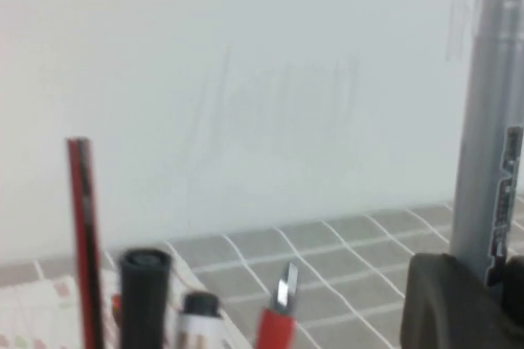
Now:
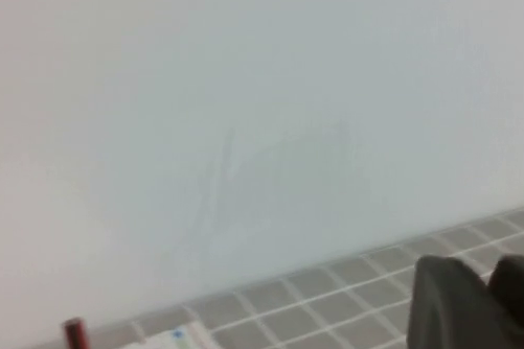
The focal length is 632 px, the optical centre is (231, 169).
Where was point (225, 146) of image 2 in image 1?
[235, 58]
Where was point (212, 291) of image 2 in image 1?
[199, 229]
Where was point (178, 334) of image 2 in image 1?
hidden
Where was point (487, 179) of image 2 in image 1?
hidden
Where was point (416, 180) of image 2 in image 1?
[436, 137]
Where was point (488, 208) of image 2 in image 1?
hidden
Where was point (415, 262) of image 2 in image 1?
[424, 228]
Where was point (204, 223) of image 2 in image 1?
[199, 147]
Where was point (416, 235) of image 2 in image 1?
[426, 201]
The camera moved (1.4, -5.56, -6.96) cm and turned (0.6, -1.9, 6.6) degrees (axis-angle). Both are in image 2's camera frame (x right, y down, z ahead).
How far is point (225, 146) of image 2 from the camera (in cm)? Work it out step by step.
Match in image 1: (235, 58)
Lens distortion: small
Corrected for the turn = (235, 58) rotated by (-0.6, 1.9, -6.6) degrees = (244, 64)
Shift in y = 64 − 146 = -82 px
Pixels from centre = 64 − 169 = -105 px
Depth = (focal length × move down − pixels from centre × move ahead) / shift = (632 × (-5.56) − (-105) × (-6.96)) / (-82) = (-3513.92 − 730.8) / (-82) = -4244.72 / (-82) = 51.8 cm
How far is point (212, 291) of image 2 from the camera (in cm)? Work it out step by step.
Match in image 1: (199, 229)
Lens distortion: small
Corrected for the turn = (199, 229) rotated by (-0.6, 1.9, -6.6) degrees = (227, 238)
Shift in y = 238 − 291 = -53 px
Pixels from centre = 238 − 169 = 69 px
Depth = (focal length × move down − pixels from centre × move ahead) / shift = (632 × (-5.56) − 69 × (-6.96)) / (-53) = (-3513.92 − (-480.24)) / (-53) = -3033.68 / (-53) = 57.2 cm
